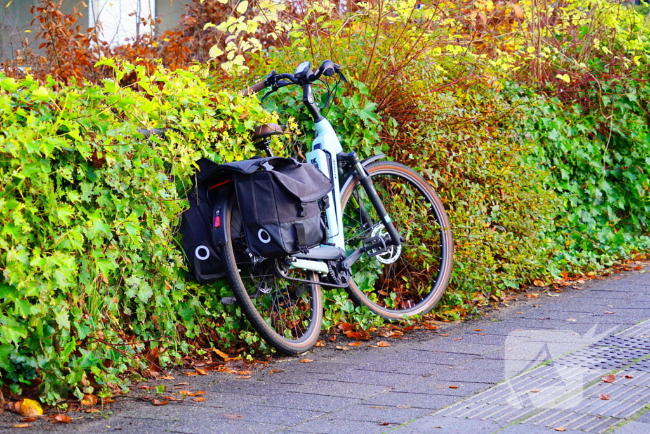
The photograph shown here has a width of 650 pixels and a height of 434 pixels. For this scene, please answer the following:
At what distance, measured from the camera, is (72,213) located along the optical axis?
19.0ft

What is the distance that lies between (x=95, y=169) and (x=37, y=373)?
0.87m

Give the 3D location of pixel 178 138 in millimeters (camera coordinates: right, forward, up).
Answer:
(-705, 6973, 379)

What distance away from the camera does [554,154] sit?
12547mm

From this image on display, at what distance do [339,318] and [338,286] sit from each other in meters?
0.41

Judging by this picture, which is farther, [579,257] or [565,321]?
[579,257]

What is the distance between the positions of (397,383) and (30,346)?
1.83 meters

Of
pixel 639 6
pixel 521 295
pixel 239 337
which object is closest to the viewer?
pixel 239 337

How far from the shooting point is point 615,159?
1361cm

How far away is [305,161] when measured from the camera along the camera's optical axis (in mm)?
8633

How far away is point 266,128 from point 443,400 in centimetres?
221

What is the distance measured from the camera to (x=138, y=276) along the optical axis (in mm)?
6555

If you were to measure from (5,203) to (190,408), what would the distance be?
4.03ft

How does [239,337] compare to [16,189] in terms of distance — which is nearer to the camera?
[16,189]

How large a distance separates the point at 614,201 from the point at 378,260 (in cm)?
488

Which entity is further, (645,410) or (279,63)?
(279,63)

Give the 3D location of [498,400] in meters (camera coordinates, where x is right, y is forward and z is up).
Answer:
(0.74, 6.14, -0.78)

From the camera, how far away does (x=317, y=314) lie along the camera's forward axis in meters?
8.02

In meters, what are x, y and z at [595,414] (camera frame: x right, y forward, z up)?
(1.08, 5.76, -0.79)

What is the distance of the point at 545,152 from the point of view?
41.0 feet

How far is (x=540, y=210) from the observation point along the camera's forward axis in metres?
11.2

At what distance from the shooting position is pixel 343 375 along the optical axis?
274 inches

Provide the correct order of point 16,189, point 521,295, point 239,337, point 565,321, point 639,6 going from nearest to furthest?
1. point 16,189
2. point 239,337
3. point 565,321
4. point 521,295
5. point 639,6
